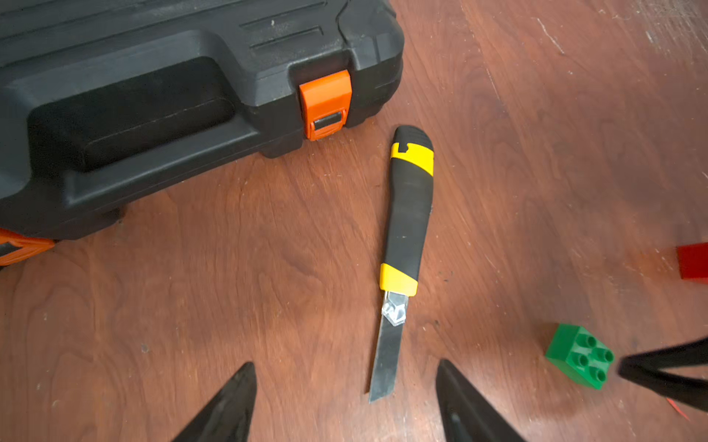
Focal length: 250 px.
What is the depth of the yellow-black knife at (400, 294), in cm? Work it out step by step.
Real size ≈ 20.8 cm
Endpoints: (392, 392), (416, 127)
Size in pixels = sqrt((416 - 392)^2 + (392 - 127)^2) = 266 px
Distance from the camera = focal length * real size / size in pixels = 250 * 20.8 / 266 = 19.5 cm
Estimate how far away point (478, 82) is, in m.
0.27
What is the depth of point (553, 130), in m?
0.26
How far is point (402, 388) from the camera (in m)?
0.19
